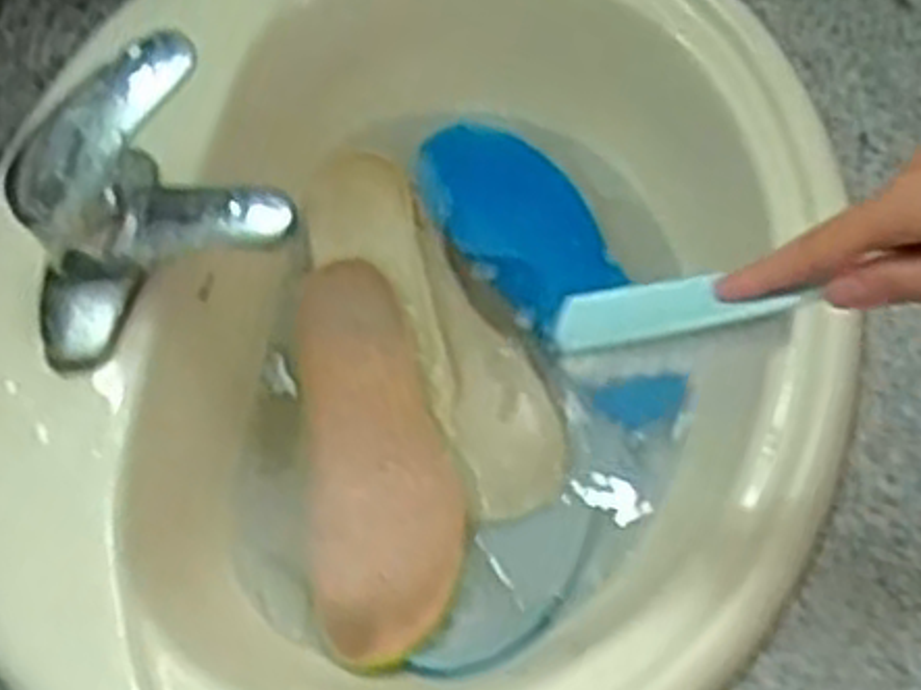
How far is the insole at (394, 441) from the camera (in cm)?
73.8
